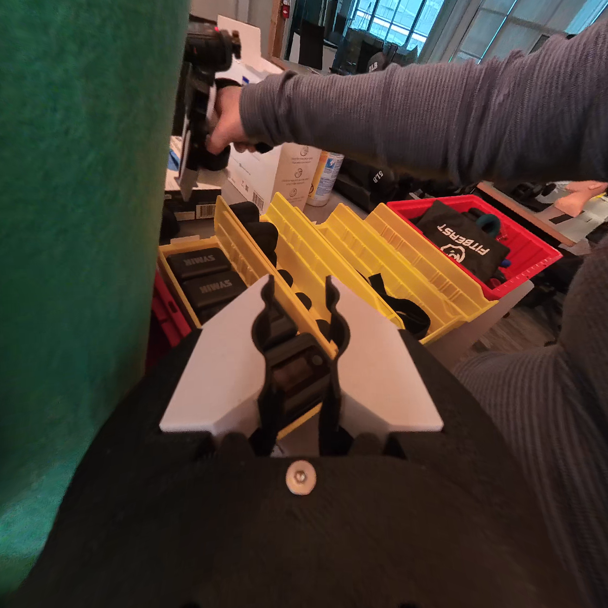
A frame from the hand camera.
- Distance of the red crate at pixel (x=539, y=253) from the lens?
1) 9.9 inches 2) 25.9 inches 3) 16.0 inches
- 2
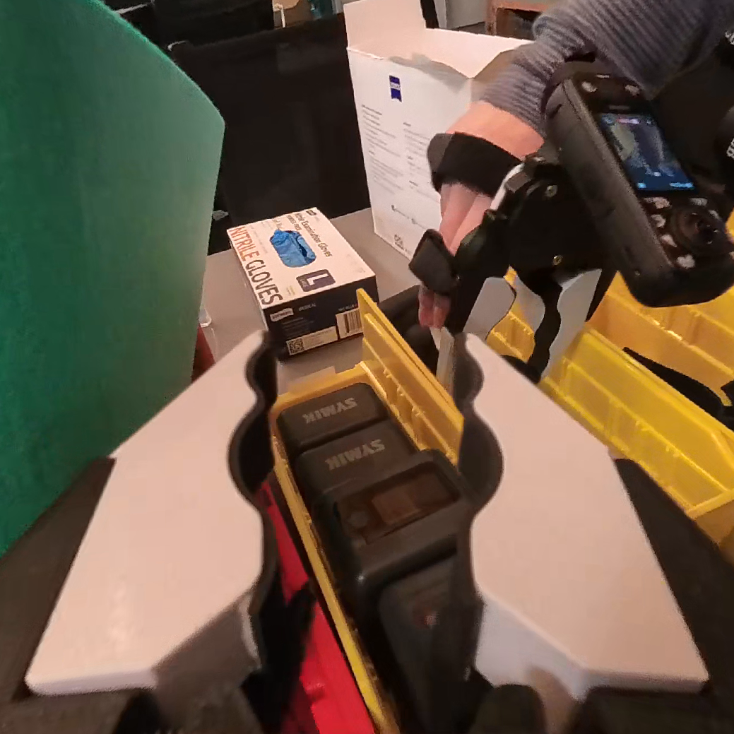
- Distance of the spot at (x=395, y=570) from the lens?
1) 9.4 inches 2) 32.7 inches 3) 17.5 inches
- 1
